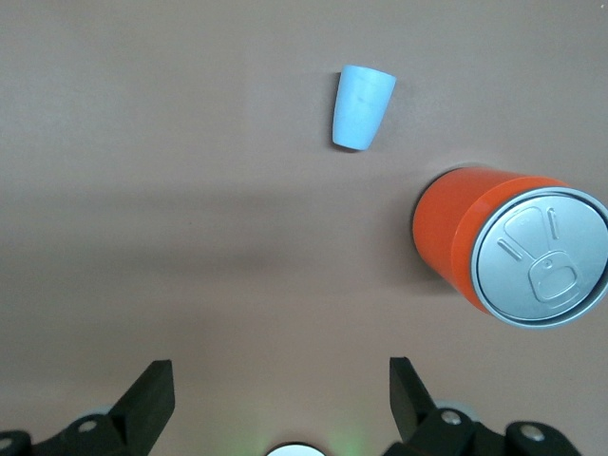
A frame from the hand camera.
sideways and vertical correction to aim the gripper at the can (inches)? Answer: right by 9.6 inches, up by 0.7 inches
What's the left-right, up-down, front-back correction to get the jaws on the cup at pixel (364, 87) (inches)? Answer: right by 3.6 inches, up by 8.3 inches, forward by 14.0 inches
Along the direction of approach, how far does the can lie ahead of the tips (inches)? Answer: 9.3 inches
